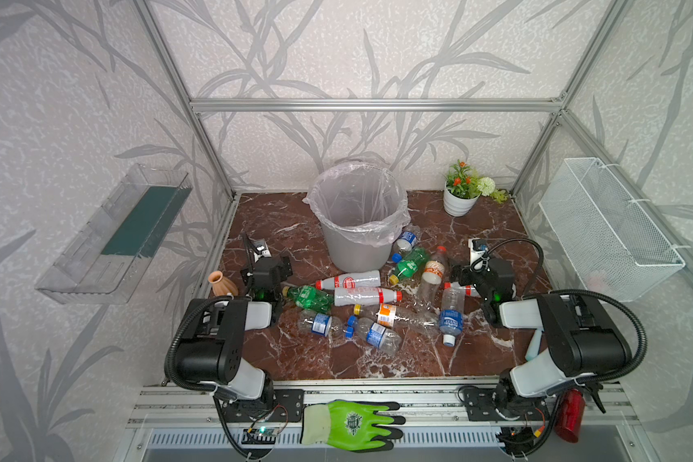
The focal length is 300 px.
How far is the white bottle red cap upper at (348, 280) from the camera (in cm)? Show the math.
Real span ≈ 20.6 cm
Endpoints: (315, 282), (380, 278)
Span in pixels = √((380 − 315)² + (282 − 278)²) = 65 px
Depth = focal length × real span / span in pixels = 300 × 20.6 / 65 = 95.1 cm
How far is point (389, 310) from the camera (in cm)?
85.1
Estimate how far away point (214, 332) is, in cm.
51.4
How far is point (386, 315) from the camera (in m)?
0.845
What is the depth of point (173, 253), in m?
0.915
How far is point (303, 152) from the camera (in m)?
1.126
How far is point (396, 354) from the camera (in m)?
0.826
